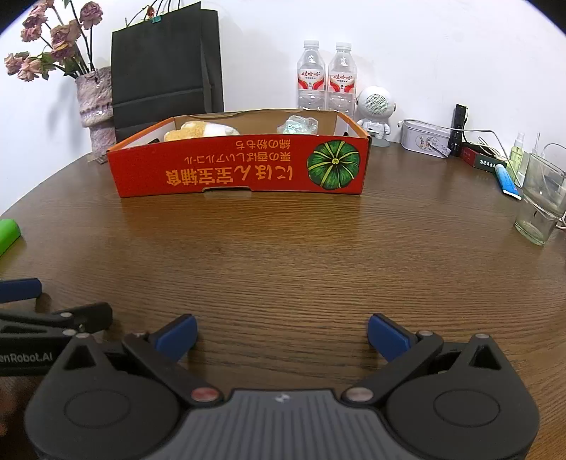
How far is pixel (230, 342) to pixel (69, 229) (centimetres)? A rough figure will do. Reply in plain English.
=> From pixel (230, 342) to pixel (69, 229) it is 28 cm.
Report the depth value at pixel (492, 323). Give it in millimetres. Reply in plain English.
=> The camera sees pixel (492, 323) at a depth of 146 mm.
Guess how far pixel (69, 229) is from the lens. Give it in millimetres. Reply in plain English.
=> The estimated depth of pixel (69, 229) from the camera is 251 mm.
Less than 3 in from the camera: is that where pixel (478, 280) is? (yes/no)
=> no
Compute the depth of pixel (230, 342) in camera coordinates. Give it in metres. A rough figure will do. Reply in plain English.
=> From where the picture was taken, pixel (230, 342) is about 0.15 m away.
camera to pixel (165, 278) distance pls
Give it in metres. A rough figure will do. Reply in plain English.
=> From where the picture was taken, pixel (165, 278) is about 0.19 m away.
